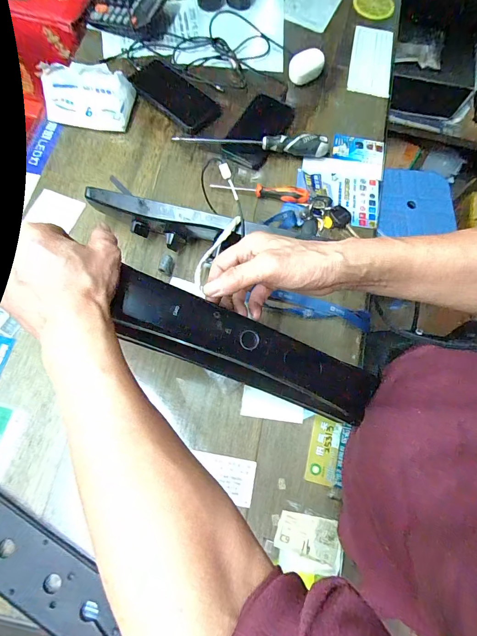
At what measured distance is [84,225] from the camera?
1.807ft

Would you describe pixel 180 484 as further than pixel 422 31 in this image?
No

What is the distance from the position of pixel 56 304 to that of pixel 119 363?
0.068 metres

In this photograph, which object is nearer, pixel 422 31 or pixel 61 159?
pixel 61 159

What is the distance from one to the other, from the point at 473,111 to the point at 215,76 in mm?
799

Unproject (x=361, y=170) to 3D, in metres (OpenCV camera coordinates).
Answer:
(0.212, -0.255, 0.584)

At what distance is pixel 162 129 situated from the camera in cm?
59.8

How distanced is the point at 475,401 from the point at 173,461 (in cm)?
21.3

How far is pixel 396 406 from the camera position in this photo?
325 mm

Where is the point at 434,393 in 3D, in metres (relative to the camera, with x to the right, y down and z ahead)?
(0.167, 0.064, 0.290)

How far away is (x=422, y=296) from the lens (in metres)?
0.316

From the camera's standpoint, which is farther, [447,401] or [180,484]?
[447,401]

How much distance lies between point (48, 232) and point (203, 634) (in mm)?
277

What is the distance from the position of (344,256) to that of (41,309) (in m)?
0.246

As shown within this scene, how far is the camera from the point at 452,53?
35.27 inches

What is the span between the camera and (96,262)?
0.277 metres

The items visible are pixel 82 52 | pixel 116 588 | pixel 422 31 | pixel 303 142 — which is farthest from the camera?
pixel 422 31

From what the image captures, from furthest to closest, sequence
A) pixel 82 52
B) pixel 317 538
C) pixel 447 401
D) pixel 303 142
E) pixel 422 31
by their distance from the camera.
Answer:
pixel 422 31
pixel 82 52
pixel 303 142
pixel 317 538
pixel 447 401

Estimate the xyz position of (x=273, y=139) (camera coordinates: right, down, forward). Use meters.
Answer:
(0.058, -0.292, 0.556)

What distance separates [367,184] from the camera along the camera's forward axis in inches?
22.68

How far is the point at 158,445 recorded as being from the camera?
201 mm

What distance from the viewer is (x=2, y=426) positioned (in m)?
0.450

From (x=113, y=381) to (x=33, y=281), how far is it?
10.7 centimetres
